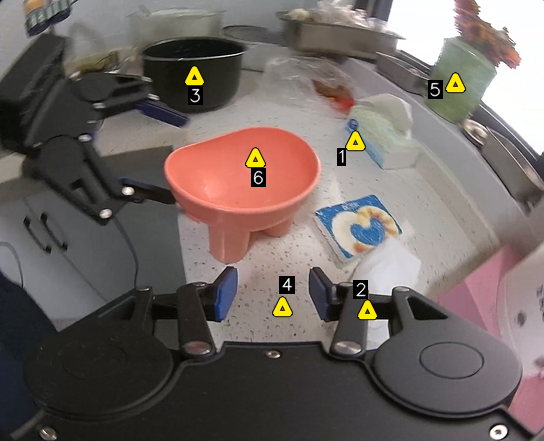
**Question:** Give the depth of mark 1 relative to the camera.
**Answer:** approximately 44.4 centimeters

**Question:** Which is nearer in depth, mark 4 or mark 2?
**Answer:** mark 2

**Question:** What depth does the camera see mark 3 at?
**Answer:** approximately 34.6 centimeters

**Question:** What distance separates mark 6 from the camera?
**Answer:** approximately 26.9 centimeters

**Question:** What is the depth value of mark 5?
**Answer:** approximately 31.1 centimeters

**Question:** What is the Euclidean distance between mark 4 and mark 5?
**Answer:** approximately 44.6 centimeters

